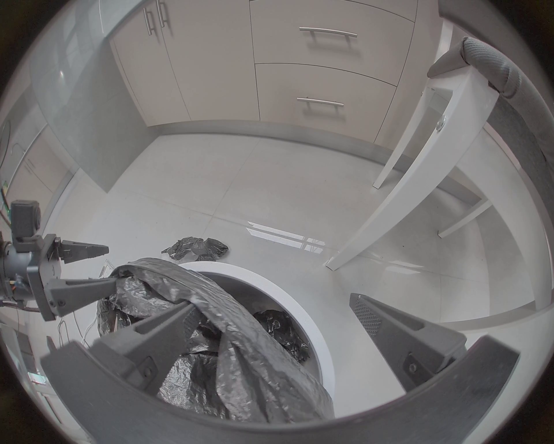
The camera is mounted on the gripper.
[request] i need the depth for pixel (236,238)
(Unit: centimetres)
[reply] The depth is 42.0 centimetres.
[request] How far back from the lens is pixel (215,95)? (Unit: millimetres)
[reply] It's 462 millimetres away.
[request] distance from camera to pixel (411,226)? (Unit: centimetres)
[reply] It's roughly 42.2 centimetres from the lens.
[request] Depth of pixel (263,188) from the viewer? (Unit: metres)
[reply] Roughly 0.505 metres.
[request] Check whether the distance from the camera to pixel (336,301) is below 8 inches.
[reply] no
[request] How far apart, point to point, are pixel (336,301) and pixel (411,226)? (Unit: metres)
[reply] My estimate is 0.385 metres.
